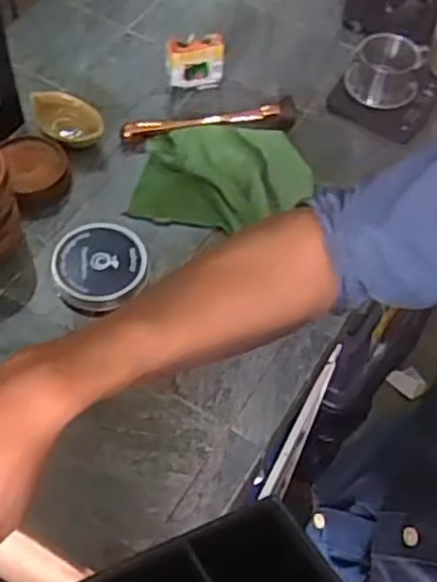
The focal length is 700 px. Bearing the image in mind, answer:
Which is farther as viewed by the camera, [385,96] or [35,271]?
[385,96]

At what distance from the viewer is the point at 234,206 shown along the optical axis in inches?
33.46

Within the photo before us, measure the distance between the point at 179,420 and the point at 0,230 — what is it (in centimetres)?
28.2

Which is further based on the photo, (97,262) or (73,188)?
(73,188)

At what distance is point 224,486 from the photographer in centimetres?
68.1

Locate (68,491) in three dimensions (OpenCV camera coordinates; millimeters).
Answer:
(-143, 191, 659)

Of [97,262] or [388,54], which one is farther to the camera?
[388,54]

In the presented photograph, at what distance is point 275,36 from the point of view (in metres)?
1.034

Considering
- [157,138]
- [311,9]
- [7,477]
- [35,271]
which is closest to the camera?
[7,477]

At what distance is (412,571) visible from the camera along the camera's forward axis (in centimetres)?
43.2

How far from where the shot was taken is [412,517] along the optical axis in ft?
1.494

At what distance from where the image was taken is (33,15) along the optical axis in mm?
1026

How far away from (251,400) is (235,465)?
0.233 feet

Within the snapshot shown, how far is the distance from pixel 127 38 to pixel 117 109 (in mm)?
146

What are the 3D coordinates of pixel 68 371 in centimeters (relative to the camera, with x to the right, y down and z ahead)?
(-7.7, 4.1, 35.6)

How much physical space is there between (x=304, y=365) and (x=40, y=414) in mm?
446

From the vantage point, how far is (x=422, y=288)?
45.9 cm

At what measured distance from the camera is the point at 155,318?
1.285 ft

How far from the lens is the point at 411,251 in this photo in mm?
424

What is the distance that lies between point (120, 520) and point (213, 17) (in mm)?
691

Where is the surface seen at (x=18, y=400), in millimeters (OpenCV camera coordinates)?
(-97, 53, 336)

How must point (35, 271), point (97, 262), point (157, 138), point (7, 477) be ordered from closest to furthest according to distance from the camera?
point (7, 477) → point (97, 262) → point (35, 271) → point (157, 138)

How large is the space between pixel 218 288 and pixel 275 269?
0.044m
